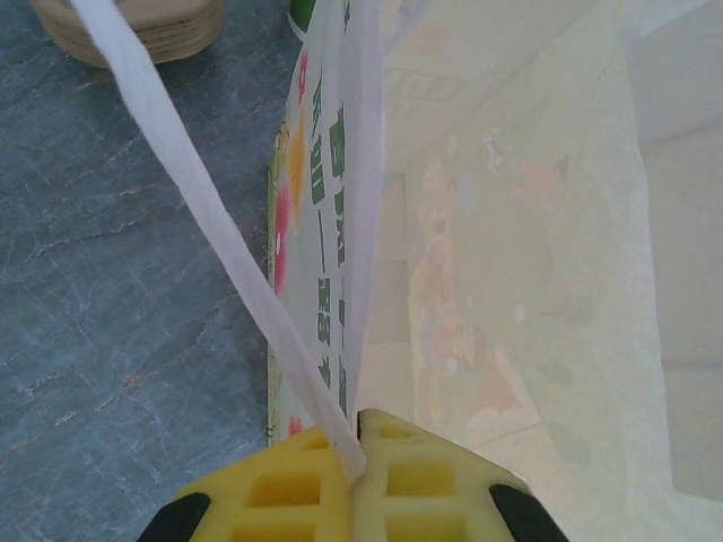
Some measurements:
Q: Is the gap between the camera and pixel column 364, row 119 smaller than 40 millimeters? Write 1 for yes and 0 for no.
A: 0
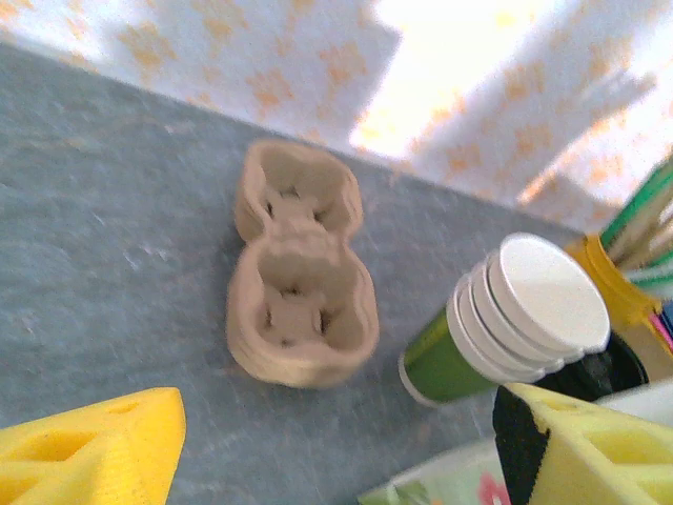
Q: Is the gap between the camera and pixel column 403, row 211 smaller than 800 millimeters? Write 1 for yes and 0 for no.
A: 1
